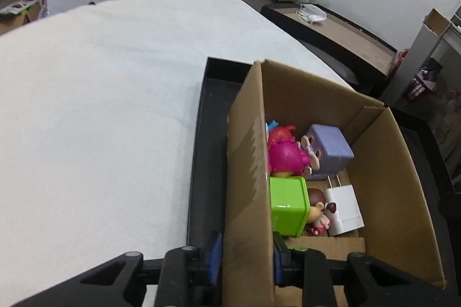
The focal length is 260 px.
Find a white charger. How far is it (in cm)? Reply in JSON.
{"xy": [344, 210], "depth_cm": 24.3}
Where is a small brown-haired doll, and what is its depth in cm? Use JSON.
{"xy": [318, 207], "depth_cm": 22.6}
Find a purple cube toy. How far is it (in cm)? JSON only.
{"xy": [328, 149], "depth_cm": 24.5}
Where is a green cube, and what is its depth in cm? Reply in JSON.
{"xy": [289, 205], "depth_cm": 19.7}
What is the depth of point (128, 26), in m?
0.368
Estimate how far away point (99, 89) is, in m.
0.276
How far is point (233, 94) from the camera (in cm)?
33.0
